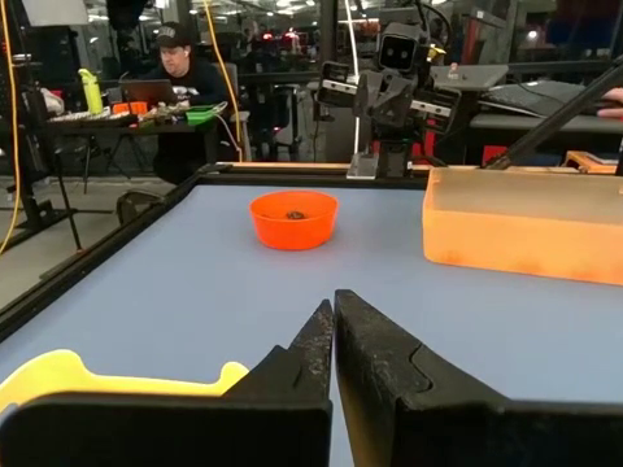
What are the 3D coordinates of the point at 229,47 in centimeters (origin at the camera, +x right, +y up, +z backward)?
(-60.2, 134.8, -300.6)

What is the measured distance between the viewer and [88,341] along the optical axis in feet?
1.210

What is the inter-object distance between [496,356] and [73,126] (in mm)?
2250

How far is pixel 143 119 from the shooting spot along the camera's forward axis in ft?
6.786

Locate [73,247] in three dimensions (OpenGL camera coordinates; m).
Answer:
(-1.466, -0.083, -2.471)

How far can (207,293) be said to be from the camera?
0.441m

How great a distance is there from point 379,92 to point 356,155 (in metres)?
0.319

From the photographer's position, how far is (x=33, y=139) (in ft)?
7.397

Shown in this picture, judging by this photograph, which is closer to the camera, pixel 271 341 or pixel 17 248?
pixel 271 341

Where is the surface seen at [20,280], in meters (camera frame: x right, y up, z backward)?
(-1.565, -0.254, -2.128)

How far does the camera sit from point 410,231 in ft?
1.910

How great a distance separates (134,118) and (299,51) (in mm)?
1560

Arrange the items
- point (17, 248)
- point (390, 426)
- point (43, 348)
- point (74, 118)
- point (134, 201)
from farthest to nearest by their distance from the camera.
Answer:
point (17, 248) > point (74, 118) > point (134, 201) > point (43, 348) > point (390, 426)

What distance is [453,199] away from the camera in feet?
2.075

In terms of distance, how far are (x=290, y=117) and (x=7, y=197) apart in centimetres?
242.5

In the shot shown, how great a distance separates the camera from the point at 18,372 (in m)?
0.248

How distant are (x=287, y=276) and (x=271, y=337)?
0.352ft

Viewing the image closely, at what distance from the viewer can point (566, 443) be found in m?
0.037

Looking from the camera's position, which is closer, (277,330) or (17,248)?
(277,330)

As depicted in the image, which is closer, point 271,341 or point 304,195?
point 271,341

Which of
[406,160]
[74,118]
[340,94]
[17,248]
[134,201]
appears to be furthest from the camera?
[17,248]

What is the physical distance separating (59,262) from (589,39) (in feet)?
11.856

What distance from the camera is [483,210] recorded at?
0.624 m
